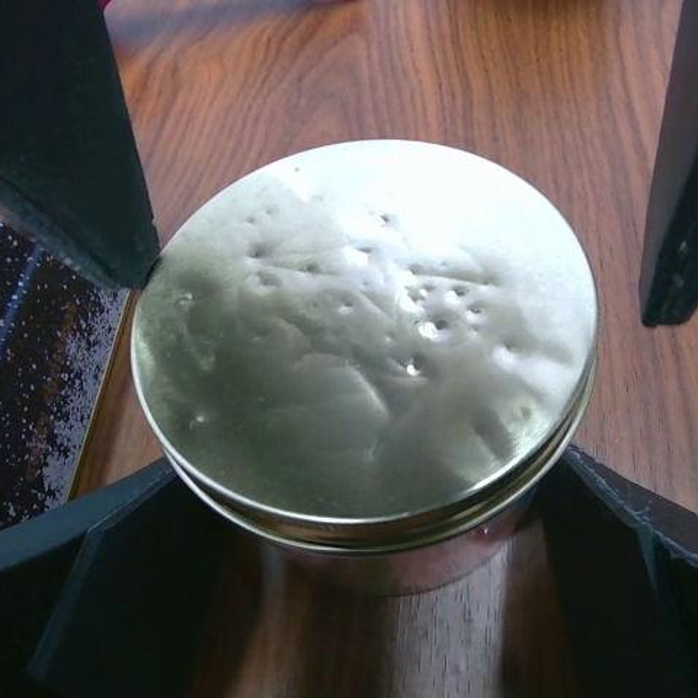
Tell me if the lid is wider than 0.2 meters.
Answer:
no
